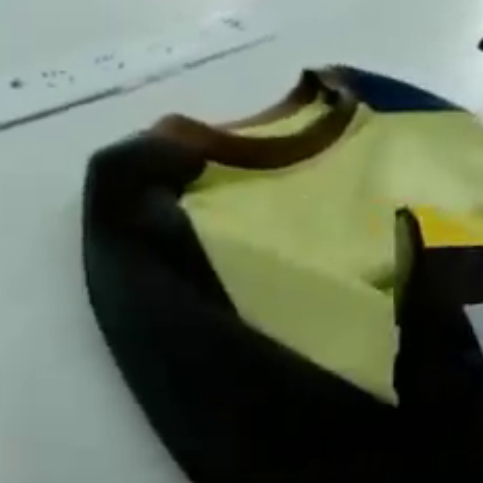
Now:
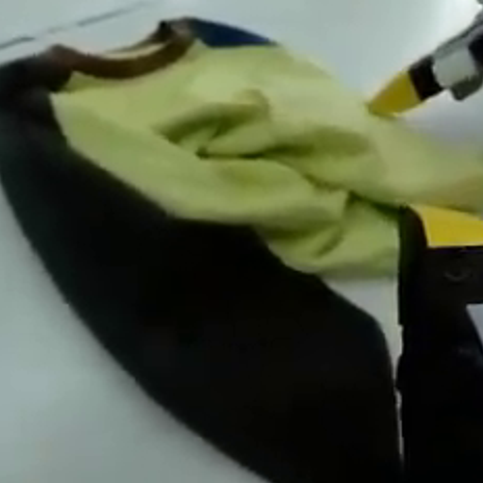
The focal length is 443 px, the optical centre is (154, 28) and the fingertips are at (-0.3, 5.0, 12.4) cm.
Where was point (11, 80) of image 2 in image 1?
[117, 179]
